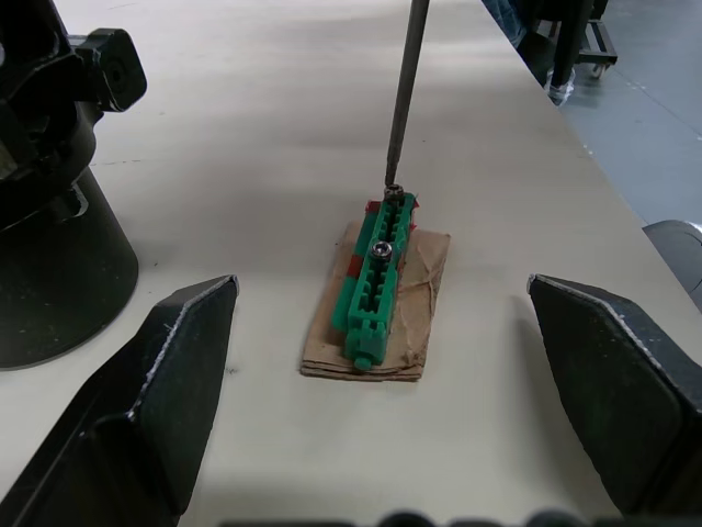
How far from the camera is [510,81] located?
0.640 ft

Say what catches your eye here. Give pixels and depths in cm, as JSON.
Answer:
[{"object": "small green block", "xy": [377, 281], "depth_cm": 9.8}]

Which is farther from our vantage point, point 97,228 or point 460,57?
point 460,57

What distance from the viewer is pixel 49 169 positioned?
0.077 meters

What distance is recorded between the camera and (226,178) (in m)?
0.148

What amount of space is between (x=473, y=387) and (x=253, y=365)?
0.159 ft

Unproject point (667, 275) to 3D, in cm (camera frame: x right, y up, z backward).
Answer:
(8.2, -0.4, -11.1)

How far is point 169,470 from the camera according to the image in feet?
0.206

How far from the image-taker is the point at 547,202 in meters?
0.135

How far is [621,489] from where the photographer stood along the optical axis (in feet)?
0.221

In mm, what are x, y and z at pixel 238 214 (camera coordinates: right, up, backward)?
(-35, 14, -134)

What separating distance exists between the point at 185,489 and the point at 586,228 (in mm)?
120

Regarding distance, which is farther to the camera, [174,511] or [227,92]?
[227,92]

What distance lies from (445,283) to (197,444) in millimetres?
69

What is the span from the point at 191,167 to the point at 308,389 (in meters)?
0.097

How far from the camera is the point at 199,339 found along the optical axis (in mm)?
77

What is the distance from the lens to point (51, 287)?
0.299ft

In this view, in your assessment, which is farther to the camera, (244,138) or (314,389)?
(244,138)
